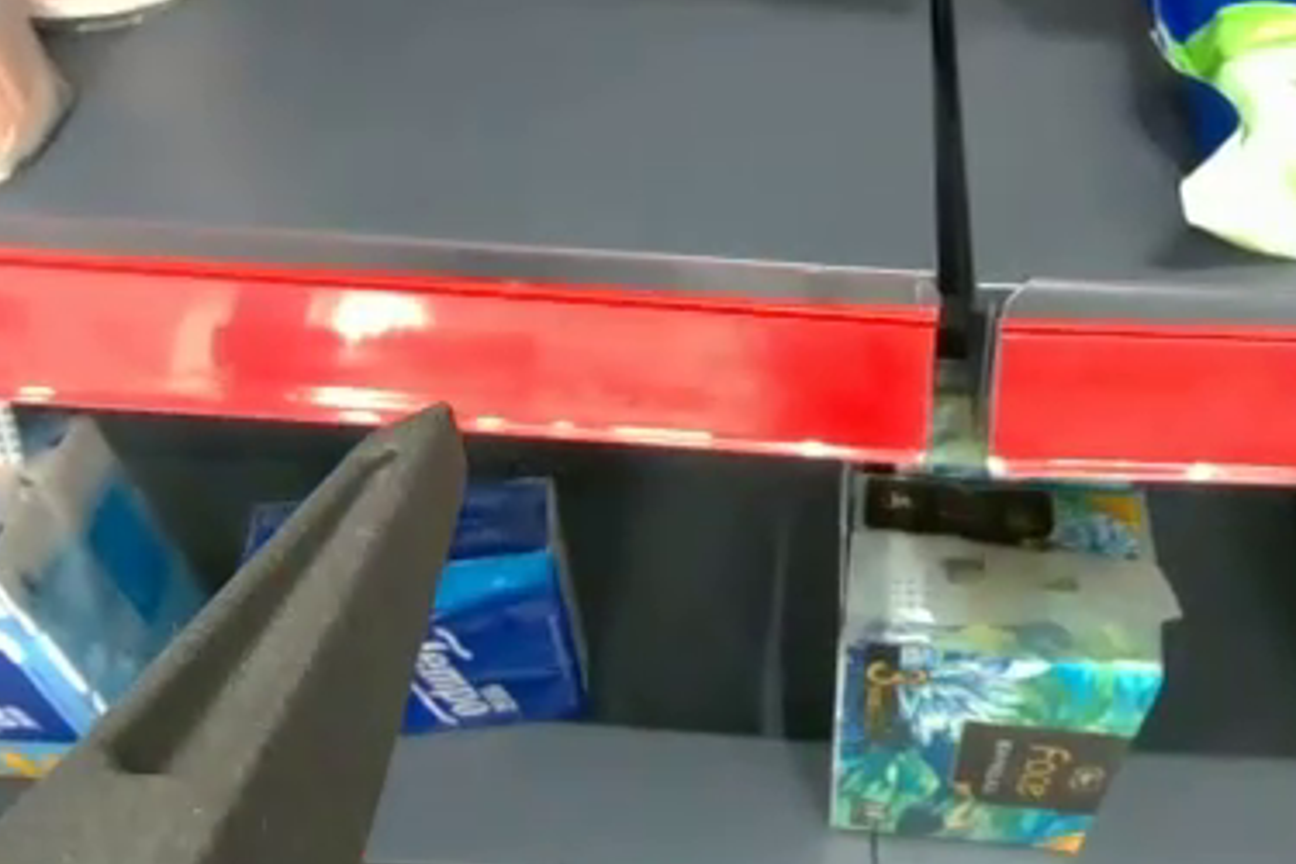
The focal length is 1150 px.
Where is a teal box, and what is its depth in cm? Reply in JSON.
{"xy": [1000, 675], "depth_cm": 47.4}
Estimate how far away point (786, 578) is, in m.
0.720
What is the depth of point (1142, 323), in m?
0.276
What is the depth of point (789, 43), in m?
0.351
